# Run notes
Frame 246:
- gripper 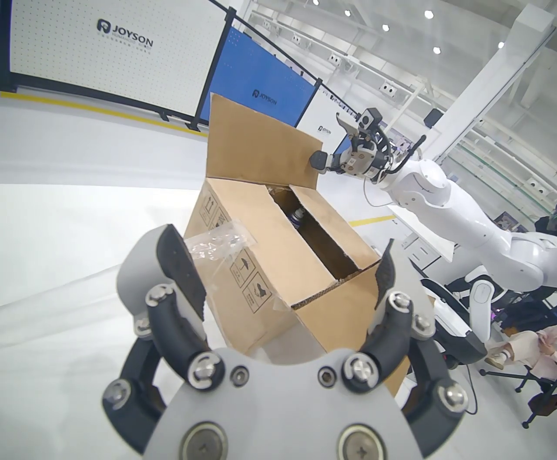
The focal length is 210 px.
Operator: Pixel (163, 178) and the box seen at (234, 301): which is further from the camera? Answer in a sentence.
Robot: Depth comparison of pixel (163, 178) and the box seen at (234, 301): the farther is pixel (163, 178).
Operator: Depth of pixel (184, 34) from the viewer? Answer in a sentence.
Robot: The photo places pixel (184, 34) at a depth of 1.66 meters.
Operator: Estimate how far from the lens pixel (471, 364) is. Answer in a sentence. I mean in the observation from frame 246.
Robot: Along the camera's viewing axis, pixel (471, 364) is 1.81 meters out.
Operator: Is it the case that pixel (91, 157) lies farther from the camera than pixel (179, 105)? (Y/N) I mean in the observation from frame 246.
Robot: N
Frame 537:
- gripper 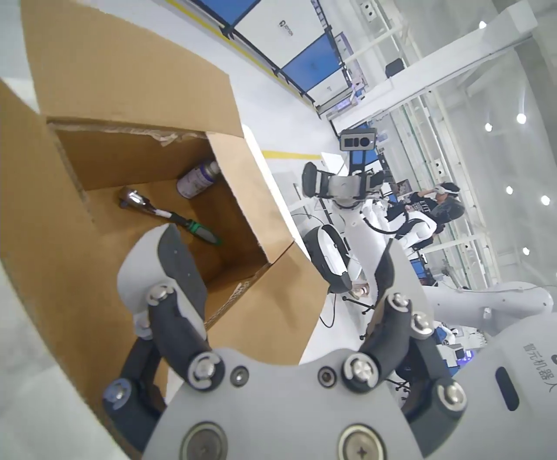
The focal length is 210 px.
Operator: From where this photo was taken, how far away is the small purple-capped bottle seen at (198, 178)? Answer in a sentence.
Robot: The small purple-capped bottle seen at (198, 178) lies at roughly 0.38 meters from the camera.
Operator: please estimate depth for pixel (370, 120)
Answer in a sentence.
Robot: The range from the camera to pixel (370, 120) is 5.80 meters.
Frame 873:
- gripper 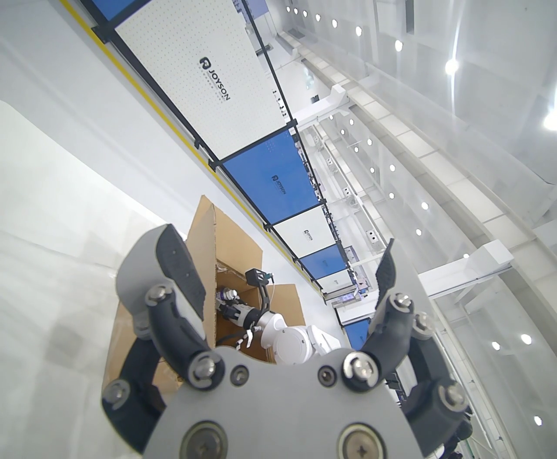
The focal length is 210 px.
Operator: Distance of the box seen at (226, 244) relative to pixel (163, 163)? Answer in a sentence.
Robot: The Euclidean distance from pixel (163, 163) to the box seen at (226, 244) measures 1.64 meters.
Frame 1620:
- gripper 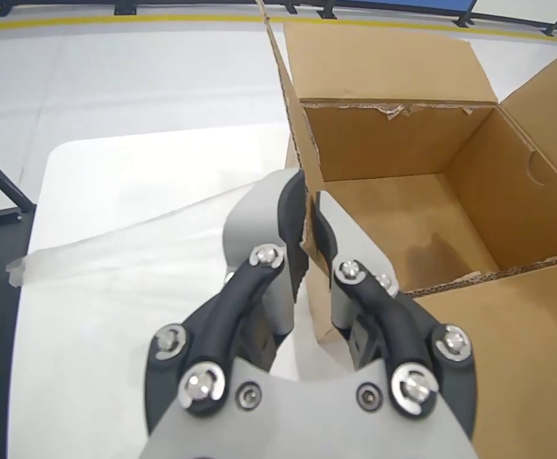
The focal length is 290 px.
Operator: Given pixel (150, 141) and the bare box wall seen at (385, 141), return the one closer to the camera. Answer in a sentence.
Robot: Of pixel (150, 141) and the bare box wall seen at (385, 141), the one in front from the camera's view is the bare box wall seen at (385, 141).
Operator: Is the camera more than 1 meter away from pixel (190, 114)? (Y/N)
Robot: Y
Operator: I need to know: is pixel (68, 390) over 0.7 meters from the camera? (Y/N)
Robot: N
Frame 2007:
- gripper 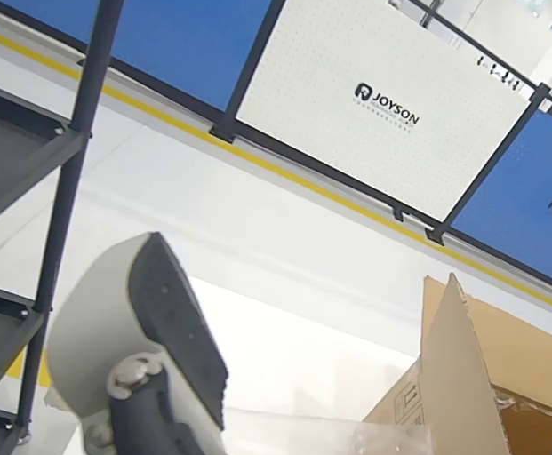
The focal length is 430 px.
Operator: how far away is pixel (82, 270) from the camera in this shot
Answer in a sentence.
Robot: From where the picture was taken, pixel (82, 270) is about 1.49 meters away.
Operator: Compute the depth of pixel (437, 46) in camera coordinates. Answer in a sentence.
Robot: Looking through the camera, pixel (437, 46) is about 2.16 meters away.
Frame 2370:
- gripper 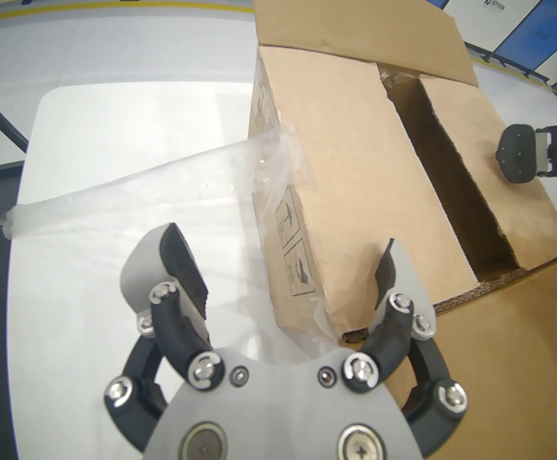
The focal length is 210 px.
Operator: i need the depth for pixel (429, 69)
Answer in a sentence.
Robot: Along the camera's viewing axis, pixel (429, 69) is 0.23 meters out.
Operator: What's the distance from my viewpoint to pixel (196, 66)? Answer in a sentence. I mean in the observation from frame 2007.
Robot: The distance between the lens and pixel (196, 66) is 2.48 meters.
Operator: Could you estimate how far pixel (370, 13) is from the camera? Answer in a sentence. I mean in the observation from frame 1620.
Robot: The distance between the lens and pixel (370, 13) is 2.15 meters.
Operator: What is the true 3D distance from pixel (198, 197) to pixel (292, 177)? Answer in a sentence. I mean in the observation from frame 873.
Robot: The distance separating pixel (198, 197) and pixel (292, 177) is roughly 1.38 meters.
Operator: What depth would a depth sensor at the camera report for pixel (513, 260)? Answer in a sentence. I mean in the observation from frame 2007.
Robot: The z-distance from the camera to pixel (513, 260) is 2.75 meters.
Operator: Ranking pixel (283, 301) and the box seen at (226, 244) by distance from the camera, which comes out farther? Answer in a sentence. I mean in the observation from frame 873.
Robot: Checking pixel (283, 301) against the box seen at (226, 244), the farther from the camera turns out to be pixel (283, 301).
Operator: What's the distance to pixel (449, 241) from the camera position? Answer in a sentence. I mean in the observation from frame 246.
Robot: The range from the camera to pixel (449, 241) is 1.79 meters.
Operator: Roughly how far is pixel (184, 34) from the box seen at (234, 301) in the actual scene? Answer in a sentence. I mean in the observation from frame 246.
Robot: distance from pixel (184, 34) to the box seen at (234, 301) is roughly 2.38 meters
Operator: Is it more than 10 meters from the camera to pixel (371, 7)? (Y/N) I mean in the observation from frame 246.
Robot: N
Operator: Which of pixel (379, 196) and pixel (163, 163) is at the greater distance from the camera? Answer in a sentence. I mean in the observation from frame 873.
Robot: Given pixel (379, 196) and pixel (163, 163), the farther one from the lens is pixel (379, 196).
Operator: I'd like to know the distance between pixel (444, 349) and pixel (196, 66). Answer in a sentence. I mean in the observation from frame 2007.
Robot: A straight line from pixel (444, 349) to pixel (196, 66) would be 2.41 meters long.
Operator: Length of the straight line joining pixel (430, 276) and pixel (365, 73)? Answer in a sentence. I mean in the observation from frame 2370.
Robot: Pixel (365, 73) lies at a distance from pixel (430, 276) of about 0.18 meters.
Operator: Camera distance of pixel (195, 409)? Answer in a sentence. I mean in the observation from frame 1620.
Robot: Looking through the camera, pixel (195, 409) is about 0.06 meters away.
